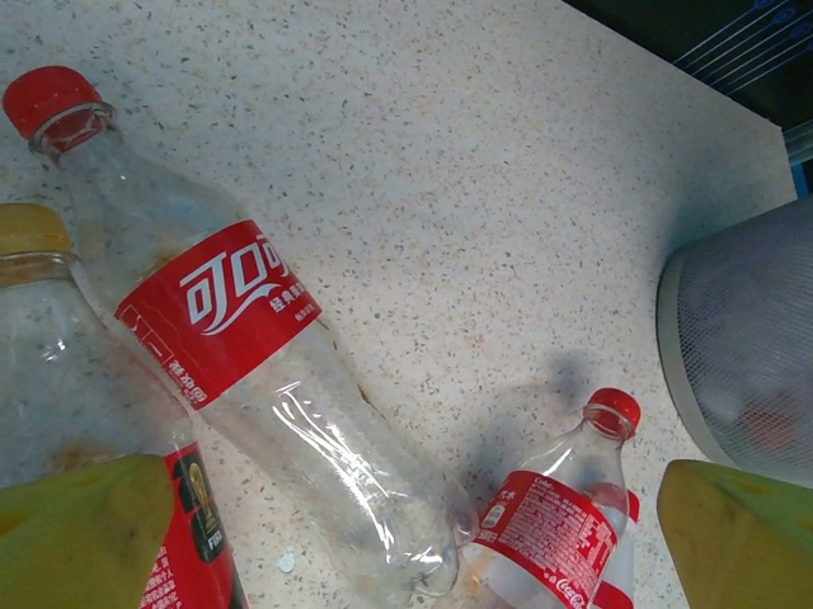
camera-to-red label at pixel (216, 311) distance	167 millimeters
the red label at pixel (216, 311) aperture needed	56 millimeters
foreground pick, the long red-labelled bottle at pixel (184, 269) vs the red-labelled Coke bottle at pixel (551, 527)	The long red-labelled bottle
